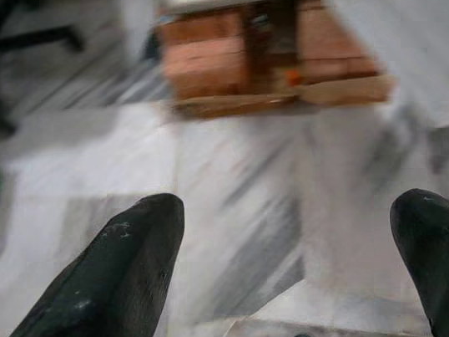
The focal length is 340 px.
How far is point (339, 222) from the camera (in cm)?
77.0
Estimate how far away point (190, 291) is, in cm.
74.8
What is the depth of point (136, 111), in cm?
96.6
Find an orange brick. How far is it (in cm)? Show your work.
Location: (318, 71)
Endpoints: (302, 72), (347, 70)
Size in the image = sqrt((347 - 302)^2 + (72 - 70)^2) = 45 px
Actual size: about 10.8 cm
Distance = focal length * actual size / size in the image = 340 * 10.8 / 45 = 81.6 cm
